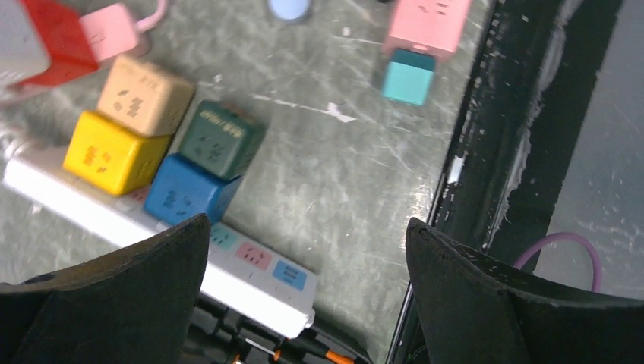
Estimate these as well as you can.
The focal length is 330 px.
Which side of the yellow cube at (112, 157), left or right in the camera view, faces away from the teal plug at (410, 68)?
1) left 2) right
1)
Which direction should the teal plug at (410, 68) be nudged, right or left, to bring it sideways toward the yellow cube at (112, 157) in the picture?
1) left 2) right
1)
